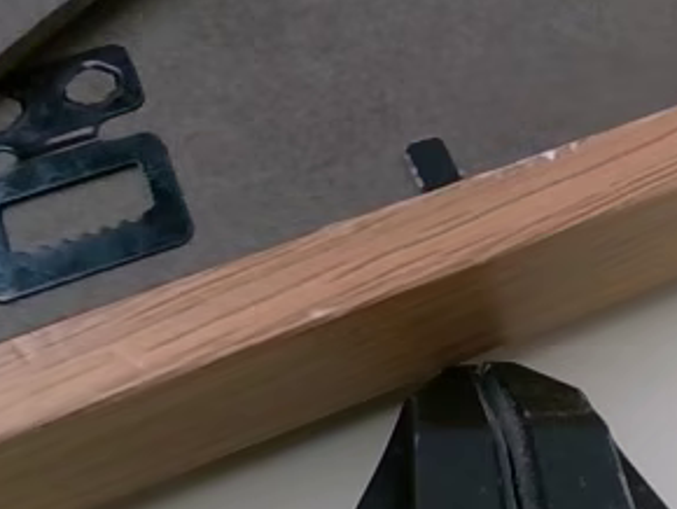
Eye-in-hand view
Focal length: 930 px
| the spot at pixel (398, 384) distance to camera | 3.8 in |
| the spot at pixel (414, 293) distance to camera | 3.3 in |
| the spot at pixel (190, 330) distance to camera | 3.2 in |
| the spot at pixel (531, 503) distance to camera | 2.6 in |
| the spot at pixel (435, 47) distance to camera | 4.1 in |
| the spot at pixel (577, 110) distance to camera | 3.9 in |
